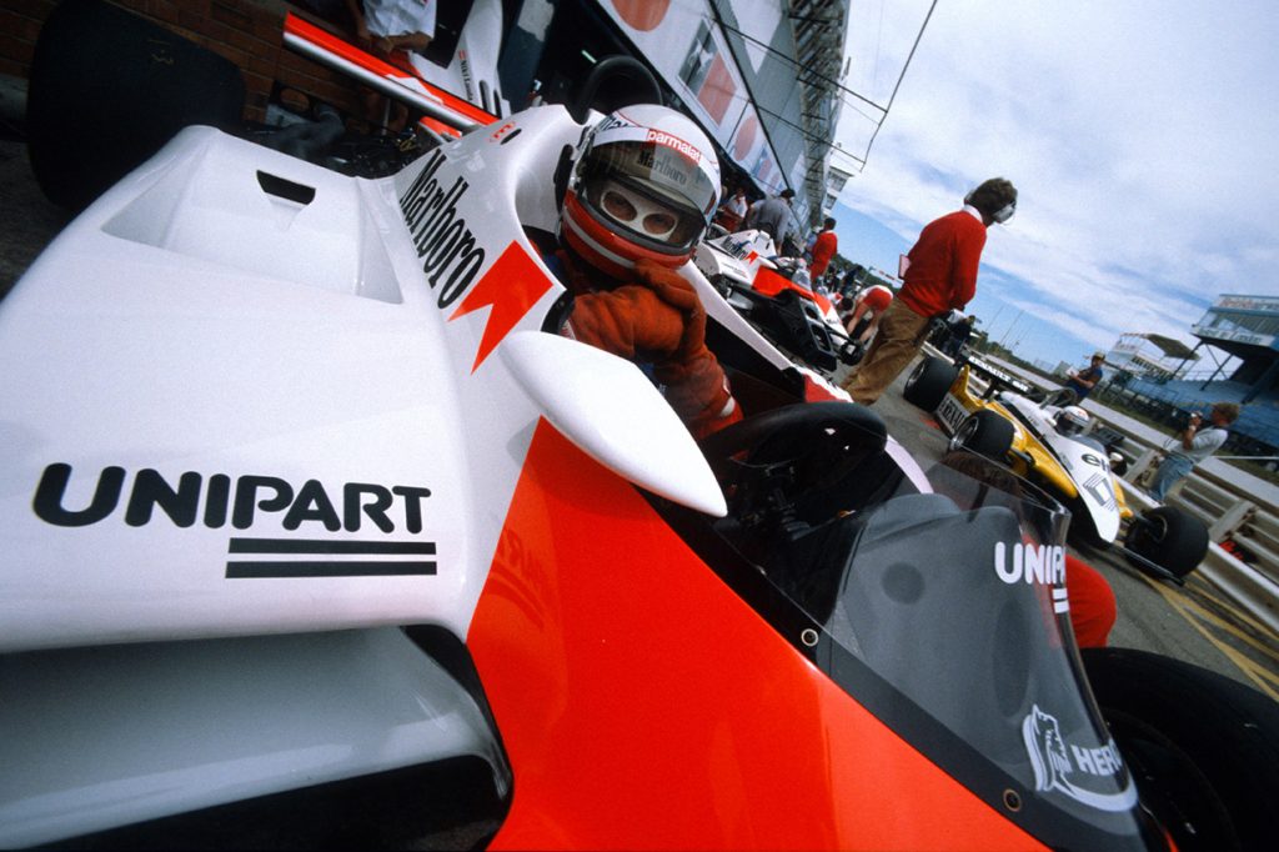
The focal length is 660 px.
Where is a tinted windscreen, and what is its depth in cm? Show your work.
Pixel: (969, 629)
Endpoints: (869, 506), (1133, 828)
Size in the image = √((1133 - 869)² + (828 - 506)²) = 416 px
Physical size ≈ 50.7 cm
Depth = focal length × physical size / size in the image = 660 × 50.7 / 416 = 80.4 cm
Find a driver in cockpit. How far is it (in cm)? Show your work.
Pixel: (645, 254)
Endpoints: (620, 110), (696, 435)
Size in the image = √((696 - 620)² + (435 - 110)²) = 334 px
Physical size ≈ 65.7 cm
Depth = focal length × physical size / size in the image = 660 × 65.7 / 334 = 129.8 cm
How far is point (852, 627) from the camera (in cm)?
76.6
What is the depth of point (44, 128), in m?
1.613
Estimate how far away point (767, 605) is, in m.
0.771
